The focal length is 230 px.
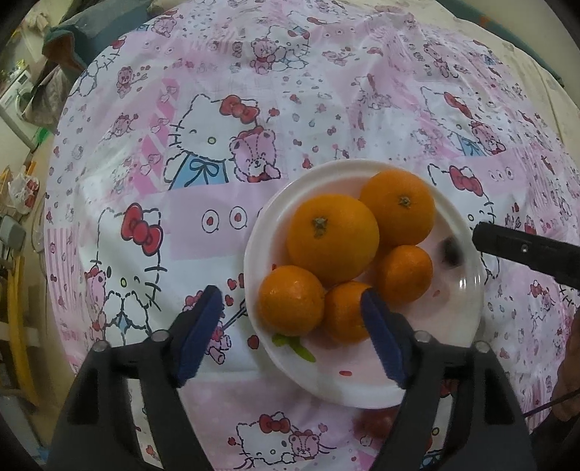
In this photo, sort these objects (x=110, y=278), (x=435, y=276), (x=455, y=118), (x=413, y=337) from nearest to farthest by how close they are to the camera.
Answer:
1. (x=413, y=337)
2. (x=110, y=278)
3. (x=435, y=276)
4. (x=455, y=118)

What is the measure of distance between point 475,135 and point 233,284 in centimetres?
35.0

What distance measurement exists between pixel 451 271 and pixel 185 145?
0.892 feet

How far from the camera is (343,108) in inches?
8.07

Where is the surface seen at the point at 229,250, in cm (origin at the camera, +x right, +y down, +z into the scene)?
(-4.5, 1.1, 16.4)

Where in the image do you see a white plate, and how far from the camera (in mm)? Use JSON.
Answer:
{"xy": [446, 308], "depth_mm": 153}

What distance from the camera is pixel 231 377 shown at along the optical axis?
0.437 ft

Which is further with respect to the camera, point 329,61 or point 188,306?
point 329,61

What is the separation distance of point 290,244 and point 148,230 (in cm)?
11.3

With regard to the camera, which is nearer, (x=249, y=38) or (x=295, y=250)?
(x=295, y=250)

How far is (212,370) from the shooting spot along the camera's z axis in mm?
133

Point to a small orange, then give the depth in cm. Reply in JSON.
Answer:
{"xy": [291, 299], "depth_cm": 12.1}

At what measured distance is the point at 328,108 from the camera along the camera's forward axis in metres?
0.207

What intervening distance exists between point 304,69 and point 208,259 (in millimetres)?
264

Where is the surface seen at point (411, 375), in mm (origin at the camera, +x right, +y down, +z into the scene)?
(39, 46, 56)

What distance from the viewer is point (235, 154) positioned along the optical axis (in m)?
0.193

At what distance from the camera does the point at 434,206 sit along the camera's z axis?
0.151 meters

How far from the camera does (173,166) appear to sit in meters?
0.180

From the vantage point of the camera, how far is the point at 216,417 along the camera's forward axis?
0.390ft
